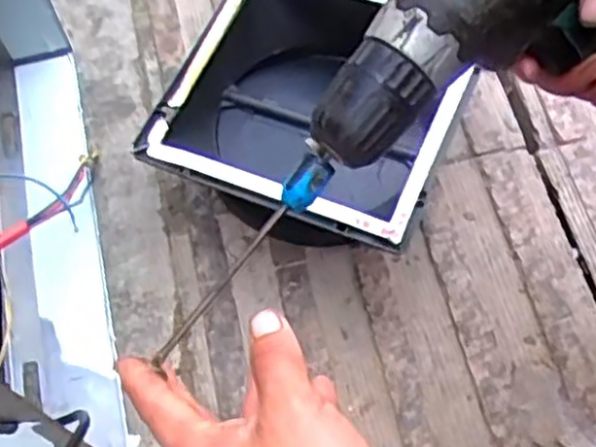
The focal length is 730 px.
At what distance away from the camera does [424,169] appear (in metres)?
0.494

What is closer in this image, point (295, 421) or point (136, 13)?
point (295, 421)

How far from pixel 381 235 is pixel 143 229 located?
0.224m

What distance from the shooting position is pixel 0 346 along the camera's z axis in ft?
1.698

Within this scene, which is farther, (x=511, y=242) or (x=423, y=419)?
(x=511, y=242)

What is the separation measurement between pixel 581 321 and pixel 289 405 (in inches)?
14.16

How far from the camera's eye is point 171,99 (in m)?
0.570

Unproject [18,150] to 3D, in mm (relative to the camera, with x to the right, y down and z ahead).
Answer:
(-259, -68, 666)

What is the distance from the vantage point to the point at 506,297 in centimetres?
55.2

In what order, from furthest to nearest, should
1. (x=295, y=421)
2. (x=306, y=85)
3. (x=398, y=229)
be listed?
(x=306, y=85)
(x=398, y=229)
(x=295, y=421)

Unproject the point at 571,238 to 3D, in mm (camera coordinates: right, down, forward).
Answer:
(210, 12, 573)

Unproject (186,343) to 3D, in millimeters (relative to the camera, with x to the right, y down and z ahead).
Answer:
(-86, 92, 558)

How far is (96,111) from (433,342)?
0.374 m

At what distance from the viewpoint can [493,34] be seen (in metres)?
0.323

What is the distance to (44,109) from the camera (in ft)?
2.223

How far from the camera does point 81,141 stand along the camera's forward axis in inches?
26.04

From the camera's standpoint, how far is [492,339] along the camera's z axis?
537mm

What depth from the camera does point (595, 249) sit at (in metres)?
0.568

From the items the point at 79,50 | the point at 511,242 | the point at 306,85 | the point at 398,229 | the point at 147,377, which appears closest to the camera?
the point at 147,377

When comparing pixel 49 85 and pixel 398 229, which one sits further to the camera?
pixel 49 85

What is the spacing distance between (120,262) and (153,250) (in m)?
0.030

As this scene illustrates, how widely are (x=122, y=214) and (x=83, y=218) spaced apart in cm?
3.5

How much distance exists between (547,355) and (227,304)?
0.238 metres
